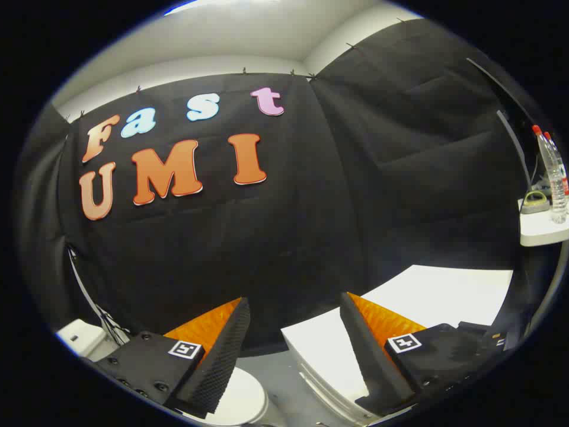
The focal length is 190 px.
Query: The surface at (362,236) is how far from the surface at (239,211), in cm? Just the number.
Result: 79.2
Query: What's the depth to the surface at (239,211), in cm? Just the number.
Result: 102.7
Query: Please verify whether the lens is less than 50 cm from the surface at (243,260). Yes or no?
Result: no
Query: Is the surface at (362,236) located more distant from the camera compared to the surface at (383,216)? Yes or no?
Result: yes
Query: Please report the distance between the lens and the surface at (361,148). (Unit: cm) Just the number.
Result: 101.5
Query: What's the camera's distance to the surface at (237,113), in cm? Just the number.
Result: 102.4
